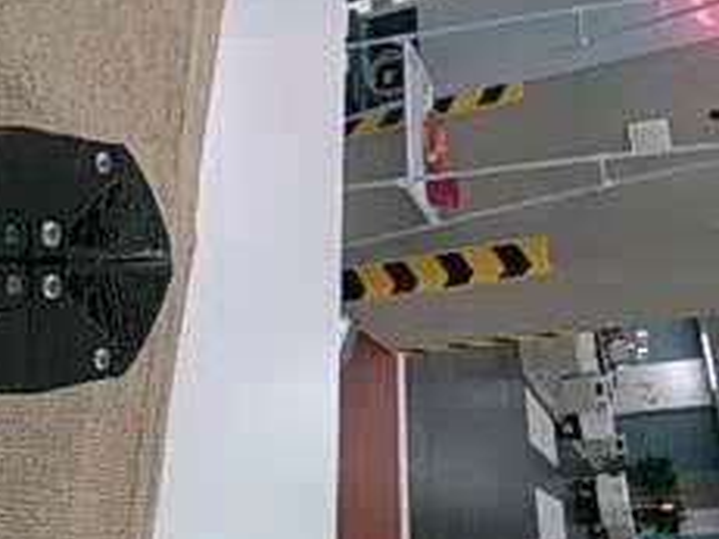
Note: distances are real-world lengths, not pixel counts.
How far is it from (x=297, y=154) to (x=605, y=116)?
196.9cm

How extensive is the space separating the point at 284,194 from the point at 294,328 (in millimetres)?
83

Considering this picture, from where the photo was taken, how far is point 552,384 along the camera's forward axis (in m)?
7.654

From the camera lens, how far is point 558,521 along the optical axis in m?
7.017

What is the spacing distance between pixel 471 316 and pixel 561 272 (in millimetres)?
479

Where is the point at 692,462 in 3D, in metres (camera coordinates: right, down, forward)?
(6.039, 3.499, 11.941)

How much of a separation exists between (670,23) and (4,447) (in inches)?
97.91

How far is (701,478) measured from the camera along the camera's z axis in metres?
11.812

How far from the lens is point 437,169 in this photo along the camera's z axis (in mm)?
2136

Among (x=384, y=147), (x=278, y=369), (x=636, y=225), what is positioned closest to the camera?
(x=278, y=369)

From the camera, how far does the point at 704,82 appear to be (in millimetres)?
2074

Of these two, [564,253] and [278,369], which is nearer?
[278,369]

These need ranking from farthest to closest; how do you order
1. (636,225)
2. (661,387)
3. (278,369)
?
1. (661,387)
2. (636,225)
3. (278,369)

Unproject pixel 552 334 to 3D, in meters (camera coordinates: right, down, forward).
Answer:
(0.807, 0.272, 2.784)

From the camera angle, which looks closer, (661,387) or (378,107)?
(378,107)

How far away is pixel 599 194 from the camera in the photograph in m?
2.075

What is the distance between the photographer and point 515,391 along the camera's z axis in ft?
19.484

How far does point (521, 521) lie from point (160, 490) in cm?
553.4

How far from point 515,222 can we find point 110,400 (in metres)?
2.012

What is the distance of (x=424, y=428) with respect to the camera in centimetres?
338.3

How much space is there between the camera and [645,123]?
210.3 cm

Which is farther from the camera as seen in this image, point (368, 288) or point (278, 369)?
point (368, 288)

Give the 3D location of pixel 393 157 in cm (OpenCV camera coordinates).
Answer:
(12.6, -40.4, 242.7)
